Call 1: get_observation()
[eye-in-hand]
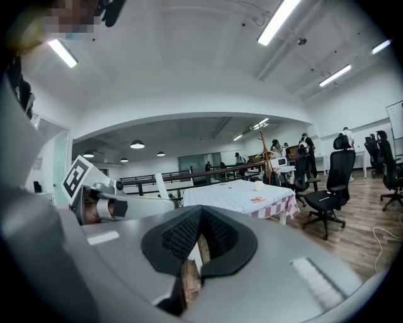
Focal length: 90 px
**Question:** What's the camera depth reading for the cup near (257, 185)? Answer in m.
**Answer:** 0.88 m.

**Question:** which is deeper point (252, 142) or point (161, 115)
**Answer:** Point (252, 142).

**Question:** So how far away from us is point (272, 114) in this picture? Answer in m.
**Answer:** 2.03 m.

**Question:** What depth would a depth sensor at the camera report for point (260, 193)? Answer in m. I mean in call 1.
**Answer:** 0.80 m.

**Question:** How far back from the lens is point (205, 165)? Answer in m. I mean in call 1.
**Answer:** 6.02 m.

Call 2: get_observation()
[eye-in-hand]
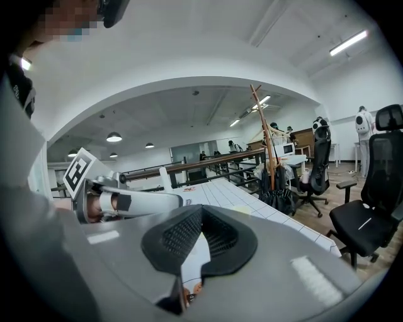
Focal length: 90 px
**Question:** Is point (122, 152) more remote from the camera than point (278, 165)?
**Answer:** Yes.

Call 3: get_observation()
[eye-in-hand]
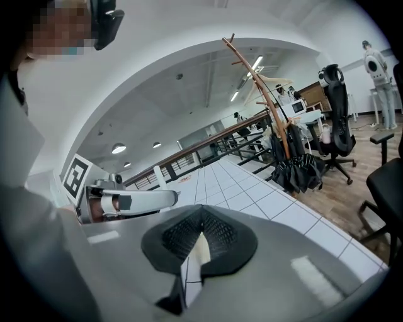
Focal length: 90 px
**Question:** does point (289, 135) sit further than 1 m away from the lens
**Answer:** No.

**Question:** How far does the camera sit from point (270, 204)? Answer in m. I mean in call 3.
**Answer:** 0.18 m.

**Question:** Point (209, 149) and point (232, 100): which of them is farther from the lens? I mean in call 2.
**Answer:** Point (209, 149).

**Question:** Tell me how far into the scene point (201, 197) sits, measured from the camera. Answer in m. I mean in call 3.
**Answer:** 0.37 m.

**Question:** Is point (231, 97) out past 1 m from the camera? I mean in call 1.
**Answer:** Yes.

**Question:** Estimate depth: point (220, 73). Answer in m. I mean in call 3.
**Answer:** 3.08 m.

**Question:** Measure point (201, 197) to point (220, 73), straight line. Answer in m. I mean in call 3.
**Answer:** 4.60 m.

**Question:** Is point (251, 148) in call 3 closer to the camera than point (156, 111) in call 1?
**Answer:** No.

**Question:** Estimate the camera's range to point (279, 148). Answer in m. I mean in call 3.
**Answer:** 0.60 m.

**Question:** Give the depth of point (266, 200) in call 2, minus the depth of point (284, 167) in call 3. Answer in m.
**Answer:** 0.15 m.

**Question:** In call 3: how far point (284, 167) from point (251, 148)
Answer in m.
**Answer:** 1.90 m.

